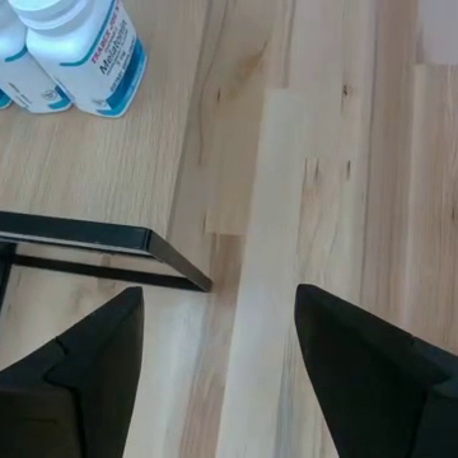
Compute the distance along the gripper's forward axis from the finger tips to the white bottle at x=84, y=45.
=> For the fingertips to be even with the white bottle at x=84, y=45, the arm must advance 4.7 inches.
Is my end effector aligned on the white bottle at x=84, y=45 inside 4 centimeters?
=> No.
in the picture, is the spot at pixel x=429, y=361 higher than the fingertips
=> No.
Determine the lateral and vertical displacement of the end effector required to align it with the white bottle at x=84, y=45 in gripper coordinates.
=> The sideways and vertical offset from the gripper's axis to the white bottle at x=84, y=45 is 2.2 inches left and 2.9 inches up.
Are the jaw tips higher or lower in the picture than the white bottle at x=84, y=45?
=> In the picture, the jaw tips appear lower than the white bottle at x=84, y=45.
